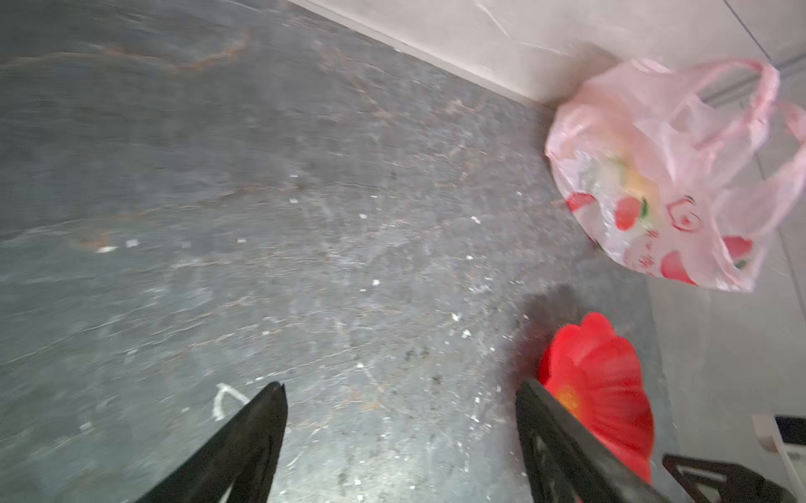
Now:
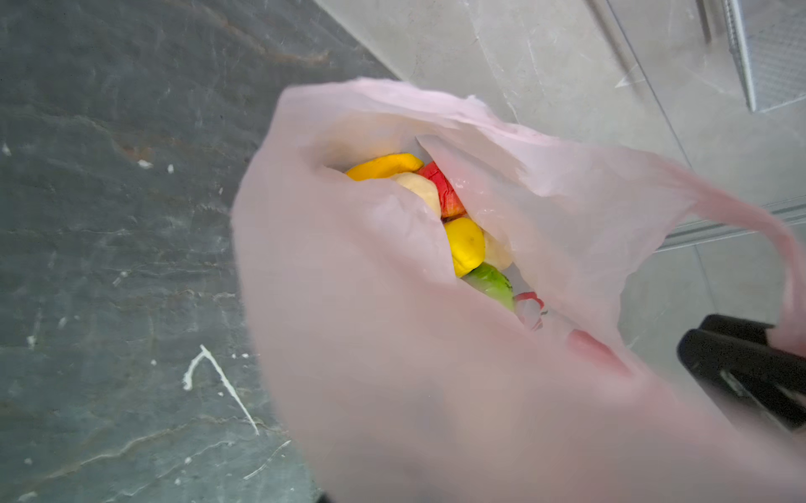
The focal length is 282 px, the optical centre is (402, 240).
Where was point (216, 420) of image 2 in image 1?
hidden
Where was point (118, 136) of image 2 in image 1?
[73, 232]
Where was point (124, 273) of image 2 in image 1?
[132, 351]
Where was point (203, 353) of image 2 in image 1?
[223, 390]
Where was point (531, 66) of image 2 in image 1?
out of view
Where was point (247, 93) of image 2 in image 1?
[175, 129]
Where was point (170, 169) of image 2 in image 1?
[132, 243]
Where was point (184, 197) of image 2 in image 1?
[156, 265]
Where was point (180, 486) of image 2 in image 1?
hidden
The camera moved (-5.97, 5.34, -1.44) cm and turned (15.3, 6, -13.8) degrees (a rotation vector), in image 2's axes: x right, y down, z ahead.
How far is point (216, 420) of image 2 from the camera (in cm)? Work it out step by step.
Match in image 1: hidden, so can't triangulate
Estimated depth ≈ 18.6 cm
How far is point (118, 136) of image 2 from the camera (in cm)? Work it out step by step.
Match in image 1: (73, 232)
Lens distortion: small
With the camera's turn undone = (73, 232) rotated by (-15.3, -6, 13.8) degrees = (2, 218)
Disparity in x = 2 − 118 = -116 px
Pixels from centre = 2 − 402 = -400 px
Depth = (focal length × move right − pixels from centre × move ahead) / disparity = (282 × (-5.97) − (-400) × (-1.44)) / (-116) = (-1683.54 − 576) / (-116) = -2259.54 / (-116) = 19.5 cm
